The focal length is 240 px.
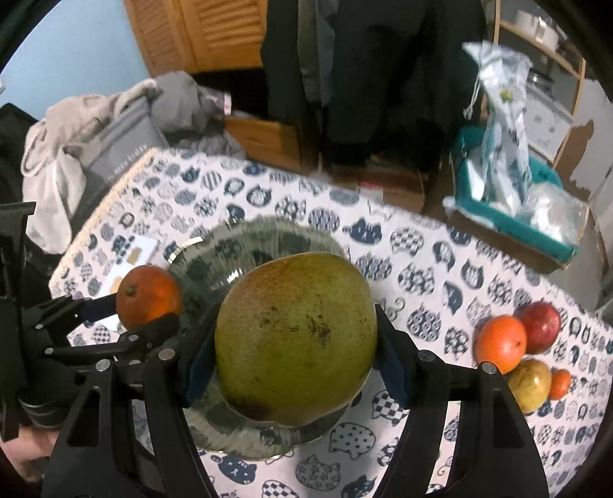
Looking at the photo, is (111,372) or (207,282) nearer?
(111,372)

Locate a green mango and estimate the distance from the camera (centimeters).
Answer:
(296, 337), 7.6 centimeters

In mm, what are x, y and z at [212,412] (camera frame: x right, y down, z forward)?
(-88, 173, 193)

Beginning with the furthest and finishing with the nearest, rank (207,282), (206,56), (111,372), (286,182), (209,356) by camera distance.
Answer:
(206,56) > (286,182) > (207,282) > (209,356) > (111,372)

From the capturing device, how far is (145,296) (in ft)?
0.482

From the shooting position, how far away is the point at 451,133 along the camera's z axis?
385mm

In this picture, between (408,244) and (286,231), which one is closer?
(408,244)

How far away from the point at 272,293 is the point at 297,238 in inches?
8.15

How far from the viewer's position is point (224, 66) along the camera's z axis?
1.832 ft

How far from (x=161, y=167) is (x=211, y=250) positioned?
245 millimetres

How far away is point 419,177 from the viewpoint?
1.964 feet

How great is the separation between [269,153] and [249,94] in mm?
265

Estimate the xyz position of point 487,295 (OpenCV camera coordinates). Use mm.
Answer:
(231, 58, 213)

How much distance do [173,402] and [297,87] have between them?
571mm

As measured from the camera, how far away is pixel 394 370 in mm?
73

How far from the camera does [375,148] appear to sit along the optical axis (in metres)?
0.699

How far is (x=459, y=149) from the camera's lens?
37.6 centimetres

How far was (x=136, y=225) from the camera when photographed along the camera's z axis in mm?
346
